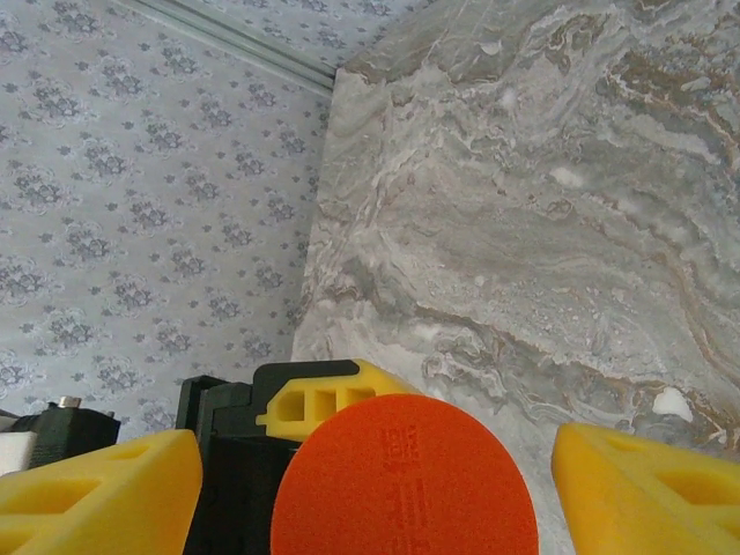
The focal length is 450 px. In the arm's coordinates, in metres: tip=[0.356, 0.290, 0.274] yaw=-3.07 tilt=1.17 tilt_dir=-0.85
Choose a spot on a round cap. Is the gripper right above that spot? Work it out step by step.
Round cap: pixel (405, 479)
Going straight down, the gripper lands at: (376, 448)
Gap right in the picture ≈ 0.011 m
Gap up in the picture ≈ -0.006 m
Picture right, in the arm's axes = (cos(yaw), sin(yaw)) = (cos(-3.07), sin(-3.07)) = (-0.997, -0.072)
Picture up, in the arm's axes = (-sin(yaw), cos(yaw)) = (0.072, -0.997)
Move = gap right · picture right + gap up · picture up = 0.011 · (-0.997, -0.072) + (-0.006) · (0.072, -0.997) = (-0.011, 0.005) m
Goal = tip + move = (0.356, 0.290) + (-0.011, 0.005) = (0.345, 0.295) m
Length of the move = √((-0.011)² + 0.005²) = 0.012 m
Lined up (within 0.02 m)? 0.012 < 0.02, so yes
